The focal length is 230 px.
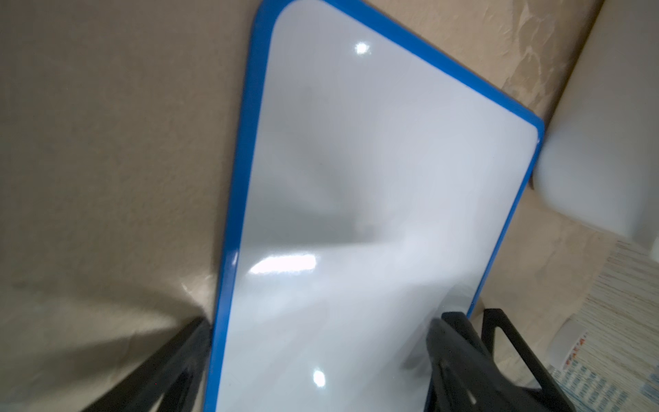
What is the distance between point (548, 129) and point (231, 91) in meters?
0.197

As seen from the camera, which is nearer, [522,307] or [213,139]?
[213,139]

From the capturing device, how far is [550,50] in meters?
0.126

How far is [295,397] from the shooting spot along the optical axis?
0.402 ft

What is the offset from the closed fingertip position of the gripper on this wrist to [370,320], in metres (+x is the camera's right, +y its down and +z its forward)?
(0.028, 0.013, 0.034)

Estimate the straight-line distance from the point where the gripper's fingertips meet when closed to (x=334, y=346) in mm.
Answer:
36

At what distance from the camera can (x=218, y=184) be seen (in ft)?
0.235

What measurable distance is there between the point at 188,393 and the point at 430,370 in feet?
0.607

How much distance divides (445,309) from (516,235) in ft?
0.262

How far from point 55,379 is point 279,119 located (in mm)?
100

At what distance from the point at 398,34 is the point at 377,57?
1.1 cm

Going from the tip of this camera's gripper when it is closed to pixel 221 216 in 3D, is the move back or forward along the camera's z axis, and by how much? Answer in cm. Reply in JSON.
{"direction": "back", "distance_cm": 2.0}

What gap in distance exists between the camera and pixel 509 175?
14.6 cm

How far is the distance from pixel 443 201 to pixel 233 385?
0.130 metres

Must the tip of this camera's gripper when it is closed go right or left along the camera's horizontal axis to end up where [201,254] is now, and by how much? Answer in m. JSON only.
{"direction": "left", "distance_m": 0.039}

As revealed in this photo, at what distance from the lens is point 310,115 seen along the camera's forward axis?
78 millimetres

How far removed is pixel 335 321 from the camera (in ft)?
0.382

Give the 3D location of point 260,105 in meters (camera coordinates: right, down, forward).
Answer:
(-0.018, -0.027, 0.070)

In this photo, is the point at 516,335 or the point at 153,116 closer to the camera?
the point at 153,116

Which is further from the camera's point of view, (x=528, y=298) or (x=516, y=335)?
(x=528, y=298)

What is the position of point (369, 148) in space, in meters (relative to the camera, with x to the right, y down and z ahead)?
(0.020, -0.019, 0.092)

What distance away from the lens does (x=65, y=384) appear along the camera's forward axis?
0.234ft

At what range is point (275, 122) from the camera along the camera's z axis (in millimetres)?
73

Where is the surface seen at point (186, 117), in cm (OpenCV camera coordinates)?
(-3.6, -2.1, 6.3)

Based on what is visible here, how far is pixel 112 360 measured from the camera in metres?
0.075

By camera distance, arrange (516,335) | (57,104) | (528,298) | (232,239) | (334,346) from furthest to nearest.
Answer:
(528,298)
(516,335)
(334,346)
(232,239)
(57,104)

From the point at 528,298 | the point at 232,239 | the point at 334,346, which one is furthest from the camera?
the point at 528,298
